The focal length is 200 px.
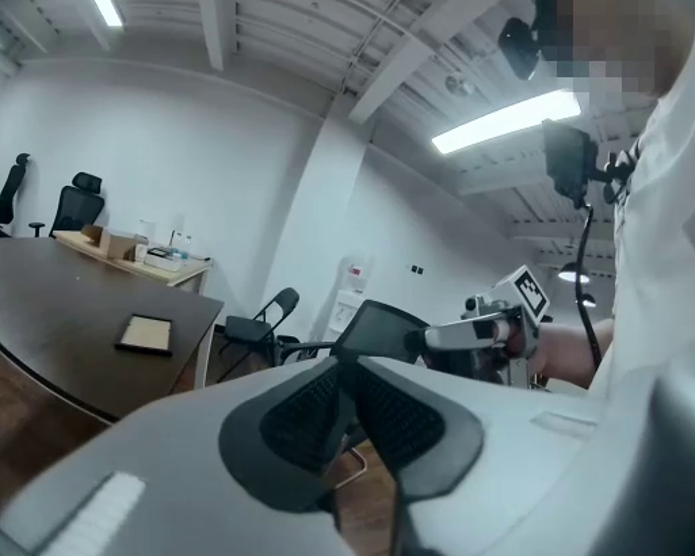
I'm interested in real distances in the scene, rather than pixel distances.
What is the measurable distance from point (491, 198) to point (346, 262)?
2552 millimetres

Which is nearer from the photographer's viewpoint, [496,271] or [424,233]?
[424,233]

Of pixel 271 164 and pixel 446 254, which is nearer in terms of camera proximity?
pixel 271 164

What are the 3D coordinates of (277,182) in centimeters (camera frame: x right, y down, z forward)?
(-63.7, -84.9, 166.4)

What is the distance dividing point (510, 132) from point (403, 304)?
6.629 ft

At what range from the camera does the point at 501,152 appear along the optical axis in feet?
5.386

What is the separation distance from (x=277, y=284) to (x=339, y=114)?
64.67 inches

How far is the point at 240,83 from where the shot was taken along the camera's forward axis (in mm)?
1295

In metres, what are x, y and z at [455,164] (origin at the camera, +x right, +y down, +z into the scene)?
(1.398, -1.442, 2.205)

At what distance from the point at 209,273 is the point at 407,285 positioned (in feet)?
6.876

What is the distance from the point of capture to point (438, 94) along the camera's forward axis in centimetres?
126.5

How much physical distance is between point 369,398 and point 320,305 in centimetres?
181.1

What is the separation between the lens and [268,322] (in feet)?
5.640

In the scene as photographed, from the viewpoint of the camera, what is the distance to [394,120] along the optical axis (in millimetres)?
1783

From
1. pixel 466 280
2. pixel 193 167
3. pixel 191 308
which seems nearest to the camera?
pixel 191 308

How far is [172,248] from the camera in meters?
1.140

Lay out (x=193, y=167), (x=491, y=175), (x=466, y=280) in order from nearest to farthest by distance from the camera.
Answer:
(x=193, y=167) → (x=491, y=175) → (x=466, y=280)

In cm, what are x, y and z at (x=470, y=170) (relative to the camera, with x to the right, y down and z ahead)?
(160.6, -138.2, 219.2)

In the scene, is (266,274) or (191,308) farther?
(266,274)

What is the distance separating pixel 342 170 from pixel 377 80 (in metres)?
0.789

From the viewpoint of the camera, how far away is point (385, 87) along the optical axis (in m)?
1.058

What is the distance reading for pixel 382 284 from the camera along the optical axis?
7.504 feet

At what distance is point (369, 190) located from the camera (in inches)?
79.07
